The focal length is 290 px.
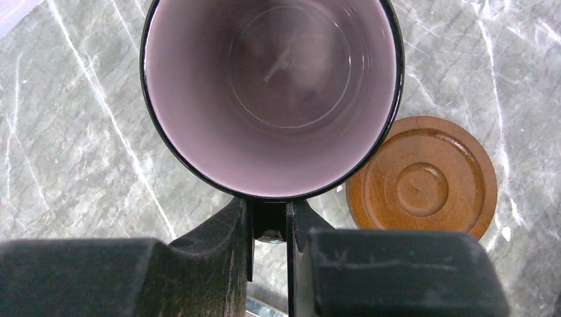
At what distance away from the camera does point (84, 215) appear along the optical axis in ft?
0.725

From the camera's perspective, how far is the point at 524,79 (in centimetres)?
22.3

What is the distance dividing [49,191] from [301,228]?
9.14 inches

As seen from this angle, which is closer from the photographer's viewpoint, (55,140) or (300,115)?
(300,115)

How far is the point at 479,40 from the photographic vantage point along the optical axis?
225mm

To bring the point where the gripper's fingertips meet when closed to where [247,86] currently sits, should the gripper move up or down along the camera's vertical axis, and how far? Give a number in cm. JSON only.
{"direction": "up", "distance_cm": 5.1}

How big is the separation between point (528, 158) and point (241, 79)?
0.757 feet

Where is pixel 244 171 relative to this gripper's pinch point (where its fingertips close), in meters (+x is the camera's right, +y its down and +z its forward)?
(-0.010, -0.013, -0.043)

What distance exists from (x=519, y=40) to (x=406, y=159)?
13.4 centimetres

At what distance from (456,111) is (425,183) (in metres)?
0.064

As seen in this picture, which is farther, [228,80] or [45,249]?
[228,80]

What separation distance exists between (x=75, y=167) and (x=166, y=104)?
0.577 feet

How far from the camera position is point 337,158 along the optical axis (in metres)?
0.103

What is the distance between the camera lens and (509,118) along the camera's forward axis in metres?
0.222

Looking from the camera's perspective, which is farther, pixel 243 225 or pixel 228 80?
pixel 228 80

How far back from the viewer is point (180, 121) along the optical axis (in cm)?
10.2

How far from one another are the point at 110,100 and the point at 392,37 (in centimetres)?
21.7

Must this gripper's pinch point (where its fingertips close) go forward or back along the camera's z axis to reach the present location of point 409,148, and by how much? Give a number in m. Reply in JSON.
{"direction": "forward", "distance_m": 0.064}

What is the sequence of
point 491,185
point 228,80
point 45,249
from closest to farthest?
point 45,249 → point 228,80 → point 491,185

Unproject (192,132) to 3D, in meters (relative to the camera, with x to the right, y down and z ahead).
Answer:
(-0.034, -0.009, 0.105)

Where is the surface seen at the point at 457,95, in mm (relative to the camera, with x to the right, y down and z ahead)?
(135, -48, 223)

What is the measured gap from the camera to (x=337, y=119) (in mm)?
121

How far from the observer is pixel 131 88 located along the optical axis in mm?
224

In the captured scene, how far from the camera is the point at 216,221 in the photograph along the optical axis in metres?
0.093

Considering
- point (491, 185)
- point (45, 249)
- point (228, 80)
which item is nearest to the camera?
point (45, 249)

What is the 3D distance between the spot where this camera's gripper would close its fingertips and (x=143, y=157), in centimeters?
12.9

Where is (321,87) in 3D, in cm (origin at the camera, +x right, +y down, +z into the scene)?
(1.6, -3.1, 12.8)
